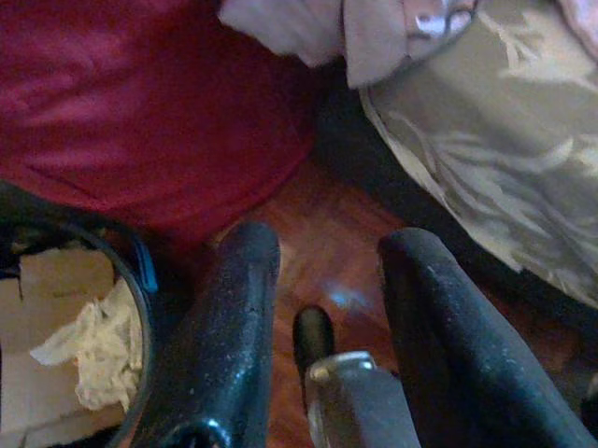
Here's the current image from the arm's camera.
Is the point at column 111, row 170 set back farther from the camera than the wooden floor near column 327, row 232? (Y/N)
N

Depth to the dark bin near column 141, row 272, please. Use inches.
approximately 17.0 in

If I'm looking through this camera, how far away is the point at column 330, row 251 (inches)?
approximately 26.3 in

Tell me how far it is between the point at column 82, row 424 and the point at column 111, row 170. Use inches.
approximately 13.6 in

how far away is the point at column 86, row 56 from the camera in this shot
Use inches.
approximately 8.9 in

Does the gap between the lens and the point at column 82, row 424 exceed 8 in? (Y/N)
Y

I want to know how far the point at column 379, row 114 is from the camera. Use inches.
approximately 15.7 in

